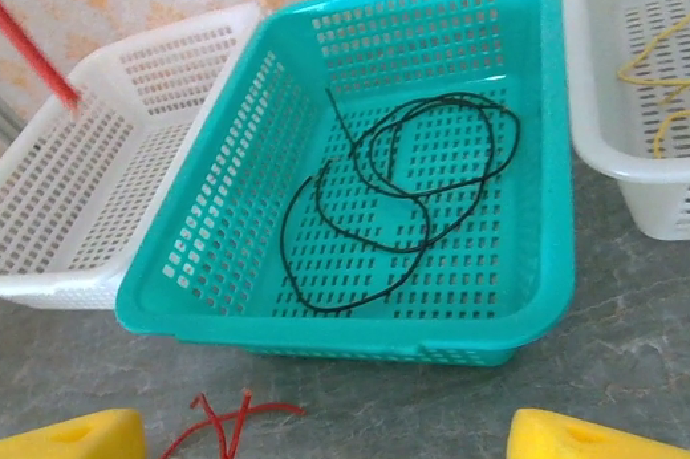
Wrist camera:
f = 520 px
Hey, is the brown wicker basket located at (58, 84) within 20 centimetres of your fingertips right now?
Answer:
no brown wicker basket visible
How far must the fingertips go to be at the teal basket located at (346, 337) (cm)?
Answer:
14.9
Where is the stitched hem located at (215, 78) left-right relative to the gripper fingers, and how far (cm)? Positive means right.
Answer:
no stitched hem visible
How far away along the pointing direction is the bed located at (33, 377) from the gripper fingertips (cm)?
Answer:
no bed visible
